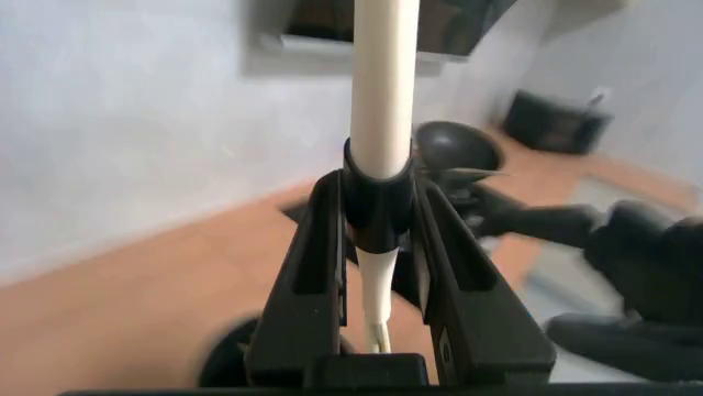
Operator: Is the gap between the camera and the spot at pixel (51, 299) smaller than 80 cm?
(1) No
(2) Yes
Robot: 2
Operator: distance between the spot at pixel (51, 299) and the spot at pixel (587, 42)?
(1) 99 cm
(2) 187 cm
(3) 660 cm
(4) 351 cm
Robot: 2
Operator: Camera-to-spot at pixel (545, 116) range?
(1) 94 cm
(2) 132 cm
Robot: 2
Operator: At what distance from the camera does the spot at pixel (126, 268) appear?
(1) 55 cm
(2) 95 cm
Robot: 1
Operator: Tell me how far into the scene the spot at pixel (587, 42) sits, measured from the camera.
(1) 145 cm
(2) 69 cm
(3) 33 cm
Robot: 1
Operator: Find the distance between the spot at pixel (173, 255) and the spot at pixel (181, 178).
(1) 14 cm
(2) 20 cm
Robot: 1
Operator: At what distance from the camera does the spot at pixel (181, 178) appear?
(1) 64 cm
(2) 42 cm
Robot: 1
